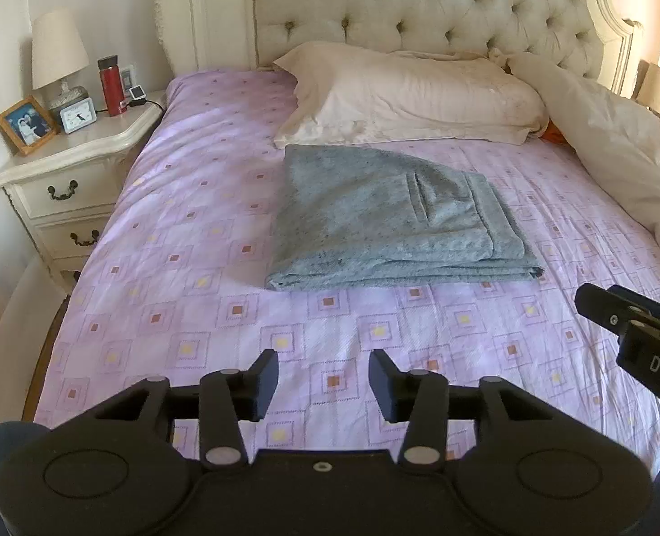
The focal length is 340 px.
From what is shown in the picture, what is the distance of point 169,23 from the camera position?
71.5 cm

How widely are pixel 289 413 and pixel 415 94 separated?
2.003 ft

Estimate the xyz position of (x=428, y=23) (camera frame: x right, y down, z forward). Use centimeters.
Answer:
(29.3, -72.3, 77.6)

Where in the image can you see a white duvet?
(613, 147)

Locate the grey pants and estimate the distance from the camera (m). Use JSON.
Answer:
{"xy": [389, 219], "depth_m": 0.358}

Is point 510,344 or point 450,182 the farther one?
point 450,182

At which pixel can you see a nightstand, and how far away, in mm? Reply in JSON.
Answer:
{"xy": [72, 164], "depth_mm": 633}

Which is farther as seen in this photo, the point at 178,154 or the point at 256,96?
the point at 256,96

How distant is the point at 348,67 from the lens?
0.585m

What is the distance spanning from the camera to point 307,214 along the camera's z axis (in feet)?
1.243

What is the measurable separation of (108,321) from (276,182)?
0.943 ft

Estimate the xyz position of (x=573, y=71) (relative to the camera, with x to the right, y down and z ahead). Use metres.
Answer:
(0.884, -0.722, 0.832)

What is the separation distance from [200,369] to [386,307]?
0.173 meters

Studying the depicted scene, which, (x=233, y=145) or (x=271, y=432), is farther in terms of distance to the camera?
(x=233, y=145)

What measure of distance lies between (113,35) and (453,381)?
49.40 inches

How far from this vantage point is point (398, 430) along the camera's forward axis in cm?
22.7

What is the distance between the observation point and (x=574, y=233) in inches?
16.24

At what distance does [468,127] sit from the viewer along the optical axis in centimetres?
62.9

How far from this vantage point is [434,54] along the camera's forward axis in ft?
2.719

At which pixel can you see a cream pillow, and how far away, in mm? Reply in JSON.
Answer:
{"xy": [411, 102], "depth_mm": 597}

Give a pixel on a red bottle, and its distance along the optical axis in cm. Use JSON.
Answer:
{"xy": [110, 86], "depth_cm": 69.0}

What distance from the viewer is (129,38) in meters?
0.750
